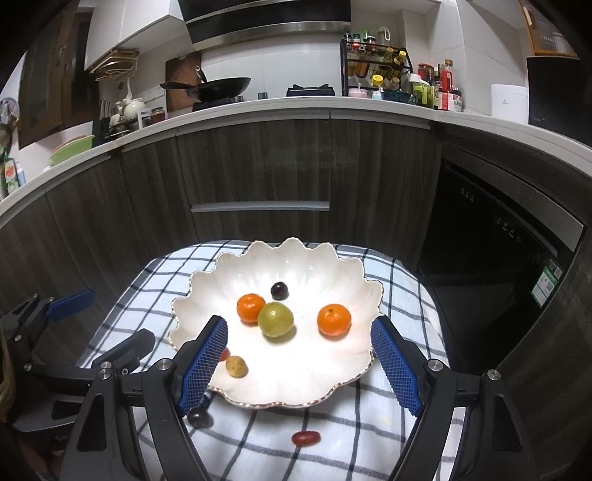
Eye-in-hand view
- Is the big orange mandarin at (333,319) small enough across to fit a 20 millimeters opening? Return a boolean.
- false
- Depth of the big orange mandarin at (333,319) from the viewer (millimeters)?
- about 282 millimeters
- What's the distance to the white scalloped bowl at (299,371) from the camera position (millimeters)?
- about 255 millimeters
